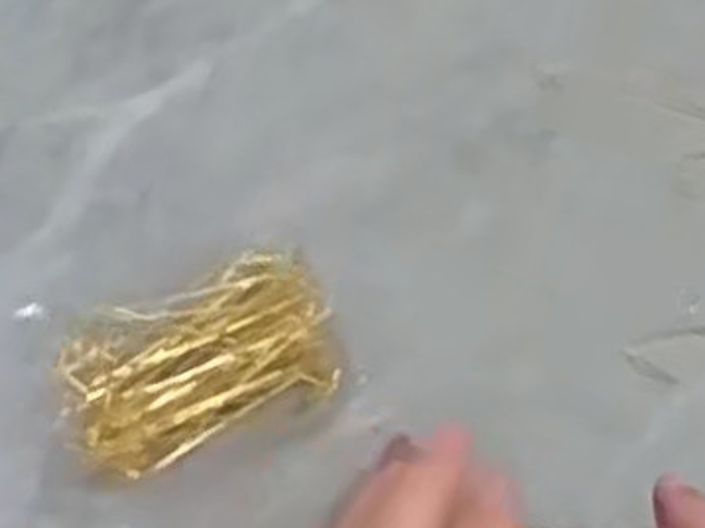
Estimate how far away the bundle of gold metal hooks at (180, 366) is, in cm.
38.0
